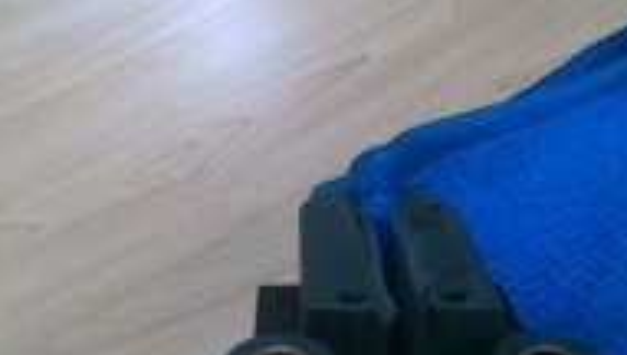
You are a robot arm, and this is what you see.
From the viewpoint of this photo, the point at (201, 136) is 12.0 inches away.
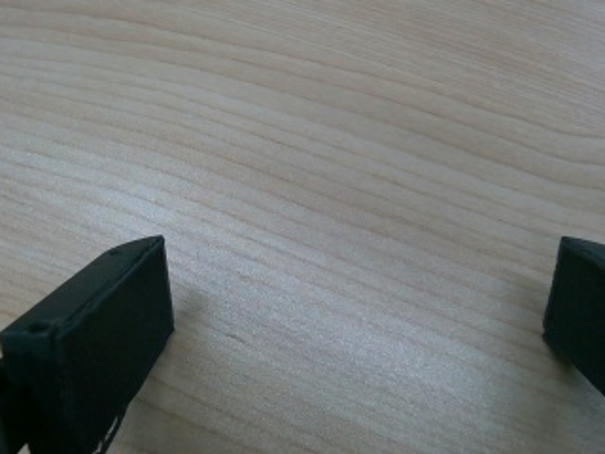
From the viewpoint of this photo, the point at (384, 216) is 4.4 inches away.
